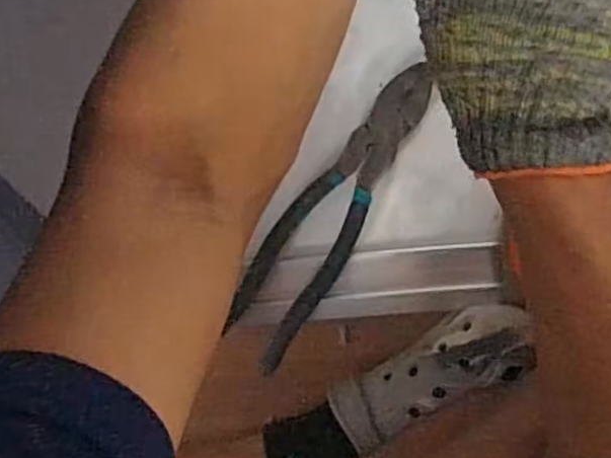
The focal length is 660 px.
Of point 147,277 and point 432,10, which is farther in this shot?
point 432,10

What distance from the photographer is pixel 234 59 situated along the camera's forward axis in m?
0.262

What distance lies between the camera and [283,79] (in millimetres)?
279

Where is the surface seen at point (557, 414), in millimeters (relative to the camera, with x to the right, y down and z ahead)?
(112, 83, 293)

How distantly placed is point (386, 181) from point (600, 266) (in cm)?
21.6

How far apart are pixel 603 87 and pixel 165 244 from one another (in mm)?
186

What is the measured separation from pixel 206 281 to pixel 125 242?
33 mm

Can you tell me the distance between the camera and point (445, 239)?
482mm

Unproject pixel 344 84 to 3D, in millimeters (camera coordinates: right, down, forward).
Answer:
(27, -102, 468)

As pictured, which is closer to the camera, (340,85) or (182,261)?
(182,261)

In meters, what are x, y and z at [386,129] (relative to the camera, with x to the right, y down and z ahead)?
(0.056, -0.069, 0.459)

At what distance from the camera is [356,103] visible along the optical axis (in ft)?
1.553

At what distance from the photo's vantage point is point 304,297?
468mm

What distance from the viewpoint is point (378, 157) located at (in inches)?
18.23

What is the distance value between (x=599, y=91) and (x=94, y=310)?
0.696 ft

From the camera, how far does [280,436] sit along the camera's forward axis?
506 millimetres

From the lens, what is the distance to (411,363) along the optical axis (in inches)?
18.71

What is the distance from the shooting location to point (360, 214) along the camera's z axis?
46.7 centimetres

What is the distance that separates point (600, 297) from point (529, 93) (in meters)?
0.090

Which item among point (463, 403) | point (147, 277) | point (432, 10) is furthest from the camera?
point (463, 403)

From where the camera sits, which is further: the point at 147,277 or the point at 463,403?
the point at 463,403

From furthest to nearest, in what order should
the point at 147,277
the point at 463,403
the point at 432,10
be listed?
the point at 463,403 > the point at 432,10 > the point at 147,277

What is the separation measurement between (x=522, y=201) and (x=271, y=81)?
11.9cm
